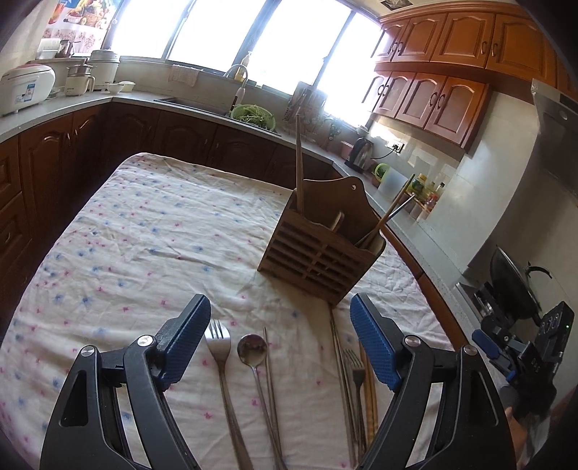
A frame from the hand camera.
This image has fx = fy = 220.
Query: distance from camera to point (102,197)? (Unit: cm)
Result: 31.1 cm.
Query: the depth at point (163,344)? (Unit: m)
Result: 0.071 m.
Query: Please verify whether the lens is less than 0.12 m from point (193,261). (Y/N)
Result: N.
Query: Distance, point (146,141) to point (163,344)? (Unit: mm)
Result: 1351 mm.
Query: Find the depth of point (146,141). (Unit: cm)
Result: 104.8 cm.
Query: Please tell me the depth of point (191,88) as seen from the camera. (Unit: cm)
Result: 132.7 cm.
